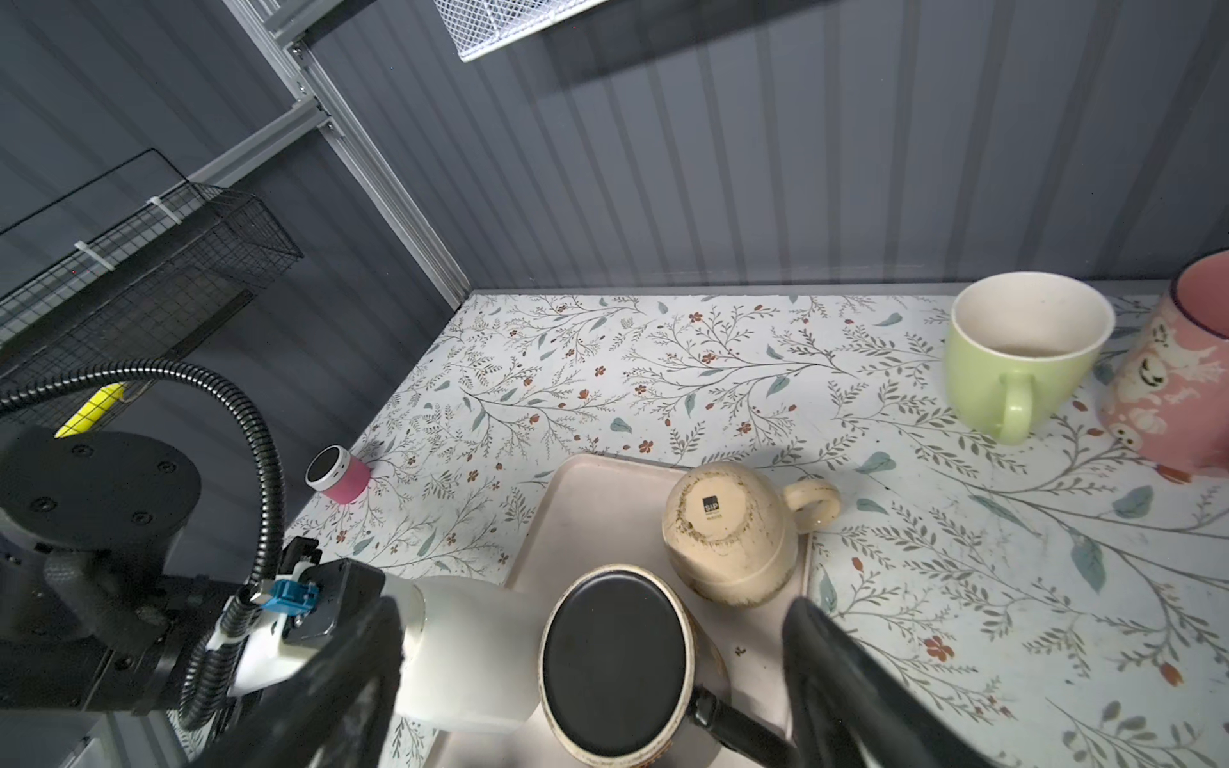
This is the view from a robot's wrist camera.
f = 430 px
<question>To push the light green mug at x=1030, y=321 off the farther of the photo's left and right edges, which side of it do I poke, left or right?</question>
<answer>Right</answer>
<question>For someone behind the camera facing the same way, is the light green mug at x=1030, y=321 on their right-hand side?</question>
<answer>Yes</answer>
<question>If the items were listed from top to bottom as they appear in the image, would the black mug at x=634, y=678 come before the beige mug at x=731, y=523?</question>
<answer>No</answer>
